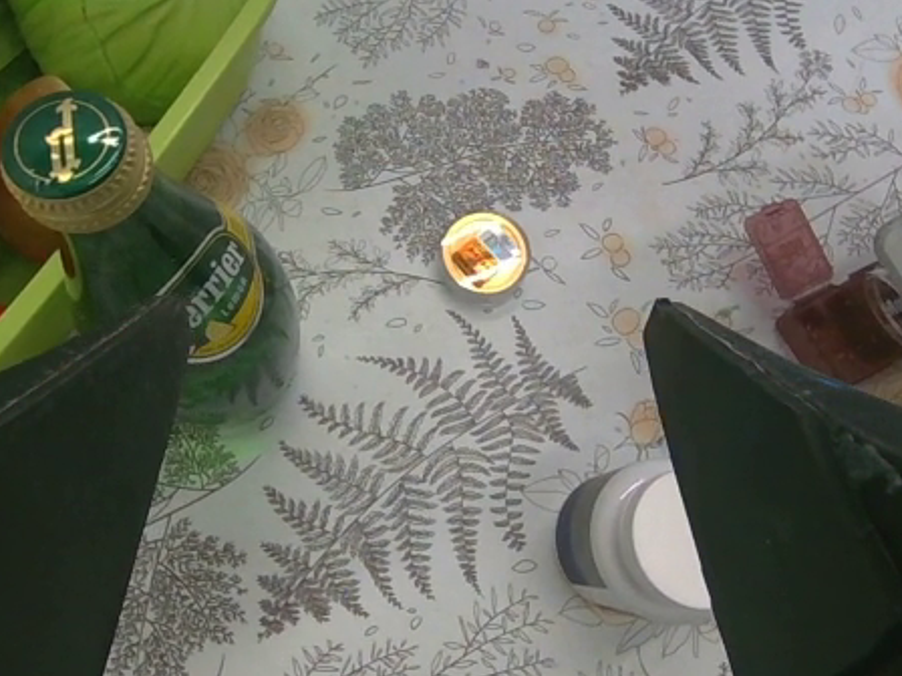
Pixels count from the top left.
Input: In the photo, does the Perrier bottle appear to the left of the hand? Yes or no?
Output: yes
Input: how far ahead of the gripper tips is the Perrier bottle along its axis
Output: 0.037 m
